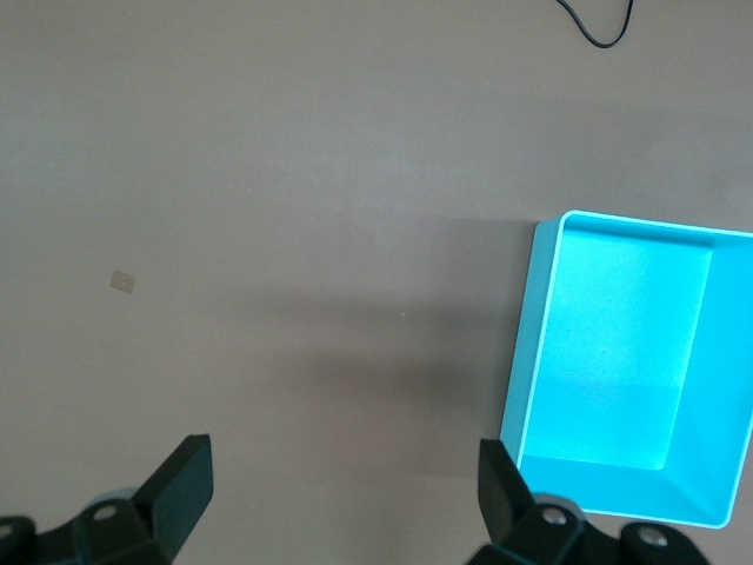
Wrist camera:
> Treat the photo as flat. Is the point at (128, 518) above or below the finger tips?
below
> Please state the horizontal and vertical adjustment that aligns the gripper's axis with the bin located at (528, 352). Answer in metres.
0.182 m right and 0.057 m down
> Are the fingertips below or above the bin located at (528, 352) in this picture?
below
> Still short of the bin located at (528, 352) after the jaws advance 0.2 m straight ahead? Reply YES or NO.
YES
